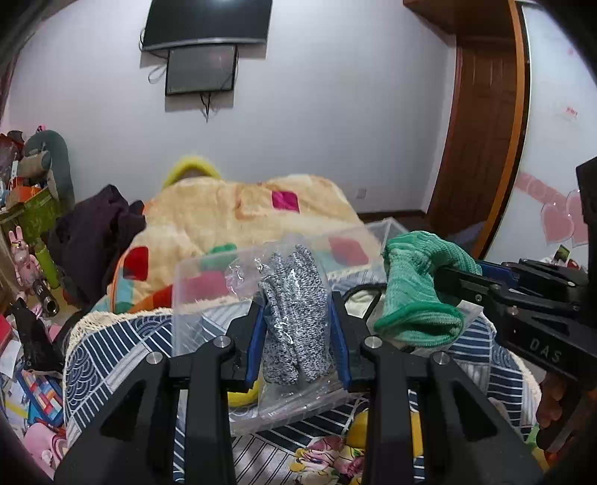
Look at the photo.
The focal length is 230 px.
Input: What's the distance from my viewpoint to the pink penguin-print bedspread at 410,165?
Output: Not in view
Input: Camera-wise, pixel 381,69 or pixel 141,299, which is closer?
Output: Pixel 141,299
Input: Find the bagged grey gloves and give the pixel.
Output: 295,321
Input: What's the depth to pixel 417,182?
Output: Approximately 79.0 inches
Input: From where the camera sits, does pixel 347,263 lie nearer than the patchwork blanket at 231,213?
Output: Yes
